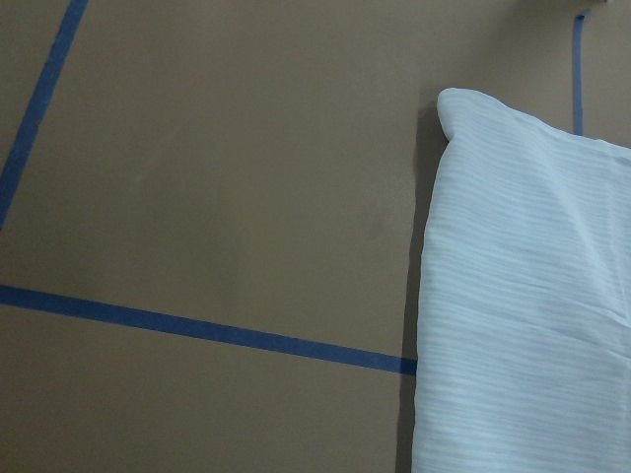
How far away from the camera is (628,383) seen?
0.32 metres

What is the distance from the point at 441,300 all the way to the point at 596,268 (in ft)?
0.43

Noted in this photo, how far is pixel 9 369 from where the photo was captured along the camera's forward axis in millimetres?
230

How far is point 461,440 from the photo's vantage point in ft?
0.91

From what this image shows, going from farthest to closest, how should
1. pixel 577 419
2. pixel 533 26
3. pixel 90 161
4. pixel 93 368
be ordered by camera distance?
pixel 533 26 > pixel 577 419 > pixel 90 161 > pixel 93 368

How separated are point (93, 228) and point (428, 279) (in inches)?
8.16

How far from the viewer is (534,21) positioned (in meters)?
0.41

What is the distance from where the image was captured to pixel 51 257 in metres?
0.25

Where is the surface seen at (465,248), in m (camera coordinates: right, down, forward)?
(0.103, 0.007, 0.315)

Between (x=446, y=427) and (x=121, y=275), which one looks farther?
(x=446, y=427)

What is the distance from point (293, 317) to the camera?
0.28 metres

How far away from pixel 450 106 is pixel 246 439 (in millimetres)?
261

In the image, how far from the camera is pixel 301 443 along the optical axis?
0.855ft

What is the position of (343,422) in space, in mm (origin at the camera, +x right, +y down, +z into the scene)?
(16, 108, 271)

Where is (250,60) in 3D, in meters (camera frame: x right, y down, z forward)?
(-0.045, -0.123, 0.316)

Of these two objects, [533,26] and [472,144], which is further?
[533,26]

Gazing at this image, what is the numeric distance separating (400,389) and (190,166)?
191mm

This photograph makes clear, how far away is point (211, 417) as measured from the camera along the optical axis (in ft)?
0.82

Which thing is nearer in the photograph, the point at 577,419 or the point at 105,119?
the point at 105,119

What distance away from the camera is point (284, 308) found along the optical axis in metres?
0.28

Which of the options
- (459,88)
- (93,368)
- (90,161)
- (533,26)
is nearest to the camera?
(93,368)

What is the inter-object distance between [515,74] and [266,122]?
0.735 ft

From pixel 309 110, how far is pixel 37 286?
0.651 ft
